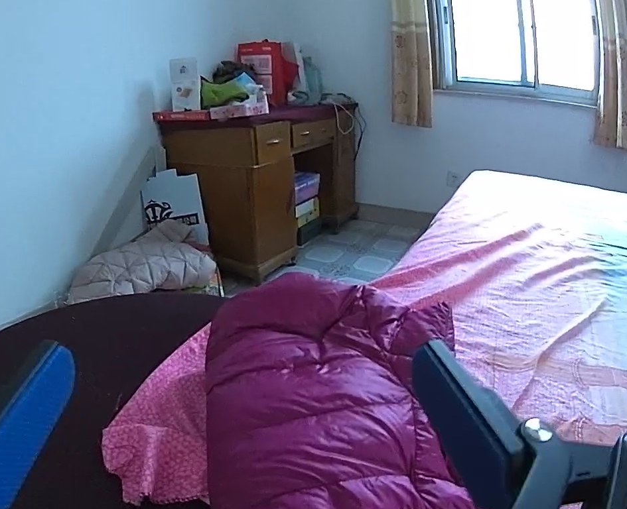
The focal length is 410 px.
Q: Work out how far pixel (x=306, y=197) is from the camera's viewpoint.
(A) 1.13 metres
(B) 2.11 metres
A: B
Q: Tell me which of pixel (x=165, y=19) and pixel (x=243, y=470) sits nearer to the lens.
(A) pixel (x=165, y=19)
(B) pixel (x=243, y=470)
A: B
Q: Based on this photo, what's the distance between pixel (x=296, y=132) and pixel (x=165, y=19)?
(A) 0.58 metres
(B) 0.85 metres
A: B
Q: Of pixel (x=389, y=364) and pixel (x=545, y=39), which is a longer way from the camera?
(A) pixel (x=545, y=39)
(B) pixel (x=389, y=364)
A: A
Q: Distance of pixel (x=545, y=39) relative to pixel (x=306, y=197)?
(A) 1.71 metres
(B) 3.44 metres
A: A
